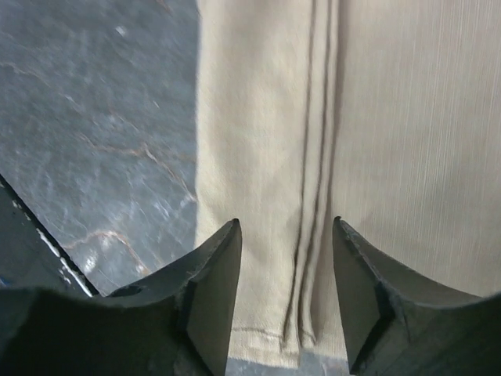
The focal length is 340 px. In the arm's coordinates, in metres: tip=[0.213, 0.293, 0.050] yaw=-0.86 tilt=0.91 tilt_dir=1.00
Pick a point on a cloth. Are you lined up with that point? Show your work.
Cloth: pixel (373, 99)
Spot straight below the gripper: (305, 220)
Gap right in the picture ≈ 0.034 m
Gap up in the picture ≈ 0.062 m
Picture right, in the arm's axes = (cos(yaw), sin(yaw)) = (cos(-0.86), sin(-0.86)) = (0.652, -0.758)
Picture up, in the arm's axes = (-sin(yaw), cos(yaw)) = (0.758, 0.652)
Move = gap right × picture right + gap up × picture up = 0.034 × (0.652, -0.758) + 0.062 × (0.758, 0.652) = (0.069, 0.015) m
Goal = tip + move = (0.213, 0.293) + (0.069, 0.015) = (0.282, 0.308) m
Distance to move = √(0.069² + 0.015²) = 0.071 m
Lined up (within 0.02 m)? 0.071 ≥ 0.02, so no
